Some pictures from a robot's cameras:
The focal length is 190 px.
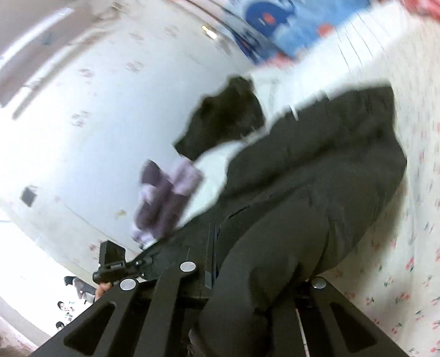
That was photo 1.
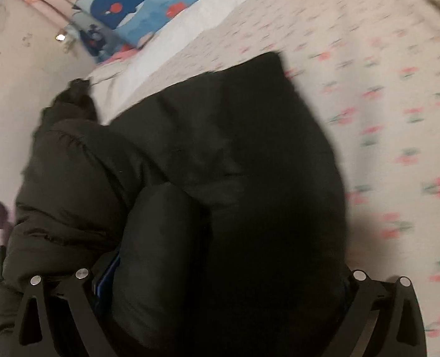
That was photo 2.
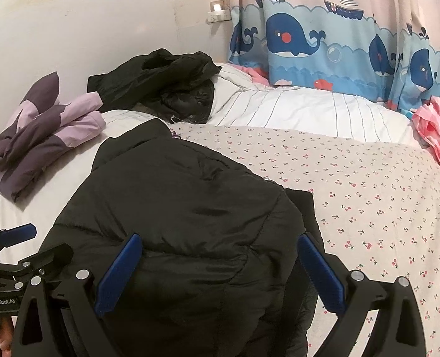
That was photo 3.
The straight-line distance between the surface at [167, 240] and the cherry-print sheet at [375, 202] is 38 cm.
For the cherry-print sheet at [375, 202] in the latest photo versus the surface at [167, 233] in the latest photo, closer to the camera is the surface at [167, 233] in the latest photo.
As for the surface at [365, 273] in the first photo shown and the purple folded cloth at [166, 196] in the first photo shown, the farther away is the purple folded cloth at [166, 196] in the first photo shown.
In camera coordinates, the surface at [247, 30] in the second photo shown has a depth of 23 cm.
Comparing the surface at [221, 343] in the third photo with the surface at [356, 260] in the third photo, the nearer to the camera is the surface at [221, 343] in the third photo.
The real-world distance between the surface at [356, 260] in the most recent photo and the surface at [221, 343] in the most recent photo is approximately 24 cm.
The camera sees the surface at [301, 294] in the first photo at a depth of 6 cm.
